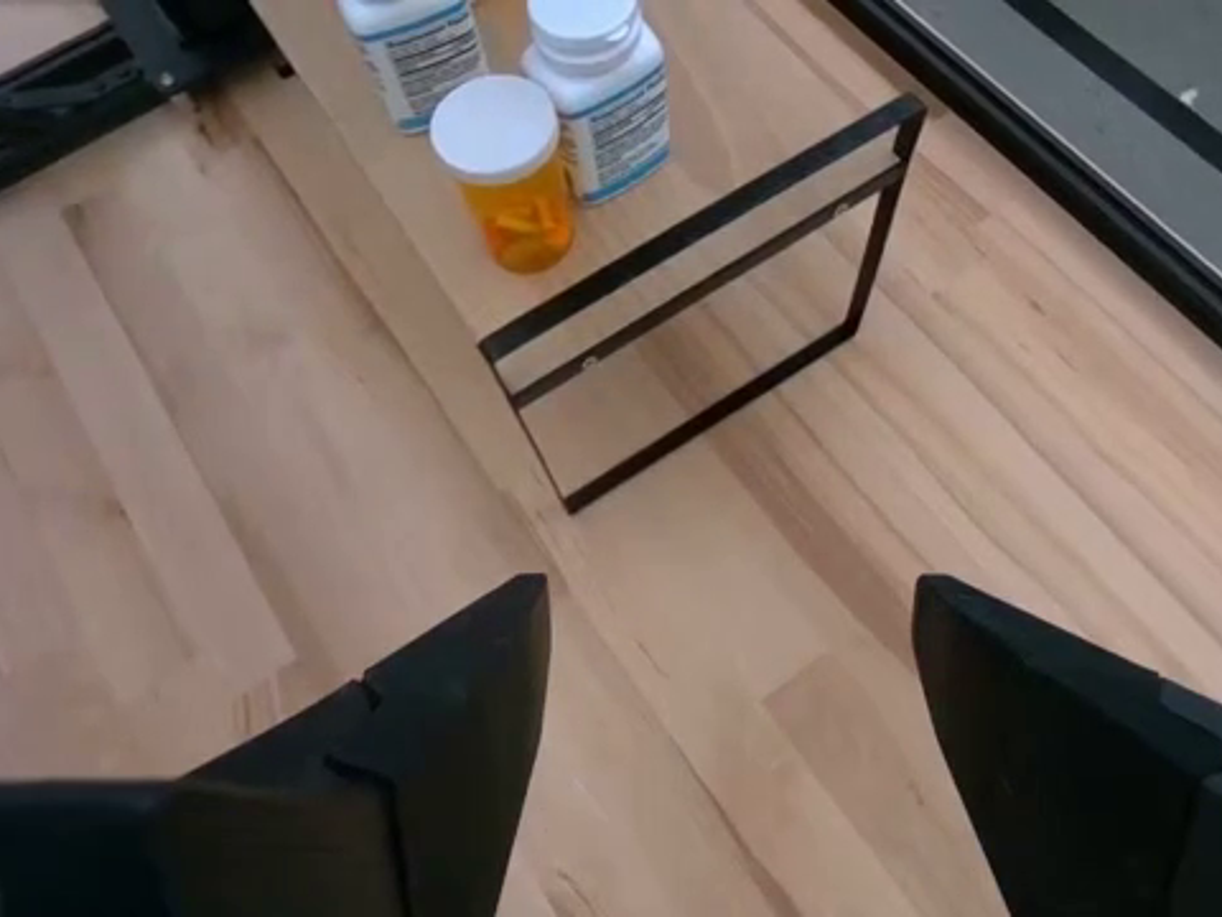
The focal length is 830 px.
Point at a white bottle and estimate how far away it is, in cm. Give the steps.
Position in the image: (594, 59)
Edge pixels: (555, 105), (663, 61)
Apparent size = sqrt((663 - 555)^2 + (105 - 61)^2) = 117 px
Physical size ≈ 4.4 cm
Distance from the camera = focal length * physical size / apparent size = 830 * 4.4 / 117 = 31.2 cm
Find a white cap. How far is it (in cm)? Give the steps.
Position in the image: (497, 113)
Edge pixels: (431, 129), (556, 129)
Apparent size = 556 - 431 = 125 px
Physical size ≈ 4.5 cm
Distance from the camera = focal length * physical size / apparent size = 830 * 4.5 / 125 = 29.9 cm
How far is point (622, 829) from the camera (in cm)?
40.7
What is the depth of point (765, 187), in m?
0.320
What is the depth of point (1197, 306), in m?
0.481
